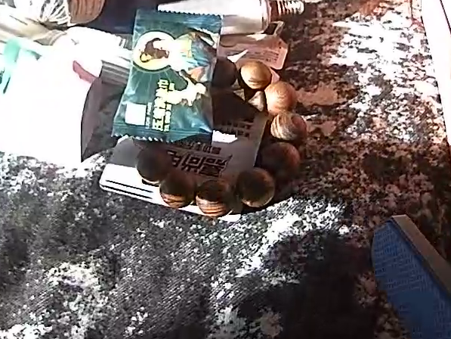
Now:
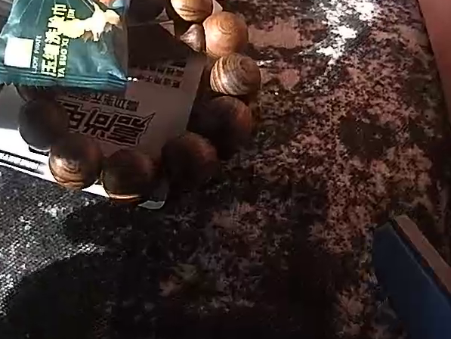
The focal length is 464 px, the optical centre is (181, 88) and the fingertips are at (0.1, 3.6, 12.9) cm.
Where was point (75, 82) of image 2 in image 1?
[176, 135]
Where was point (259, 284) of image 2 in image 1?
[303, 269]
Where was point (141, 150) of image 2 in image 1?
[223, 180]
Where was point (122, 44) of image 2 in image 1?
[208, 107]
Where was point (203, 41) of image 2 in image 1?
[265, 103]
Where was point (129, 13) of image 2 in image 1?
[212, 84]
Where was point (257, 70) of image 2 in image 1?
[304, 123]
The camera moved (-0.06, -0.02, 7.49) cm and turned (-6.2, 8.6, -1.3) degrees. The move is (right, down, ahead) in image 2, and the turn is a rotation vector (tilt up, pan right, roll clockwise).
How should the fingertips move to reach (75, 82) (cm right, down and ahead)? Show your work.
In image 1: (176, 135)
Lens distortion: too large to triangulate
Depth ≈ 16.5 cm
Right of the camera = (x − centre x) × depth / focal length = (75 − 181) × 16.5 / 464 = -3.8 cm
Down from the camera = (y − centre y) × depth / focal length = (82 − 88) × 16.5 / 464 = -0.2 cm
From the fingertips = (right, down, depth) − fingertips = (-3.8, -0.2, 16.5) − (0.1, 3.6, 12.9) = (-3.9, -3.8, 3.6) cm
Is that point where the fingertips would close? no
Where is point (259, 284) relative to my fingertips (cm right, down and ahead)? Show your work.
In image 1: (303, 269)
Lens distortion: too large to triangulate
Depth ≈ 13.8 cm
Right of the camera ≈ 2.5 cm
Down from the camera ≈ 6.3 cm
From the fingertips = (right, down, depth) − fingertips = (2.5, 6.3, 13.8) − (0.1, 3.6, 12.9) = (2.4, 2.7, 0.9) cm
Is that point where the fingertips would close? no
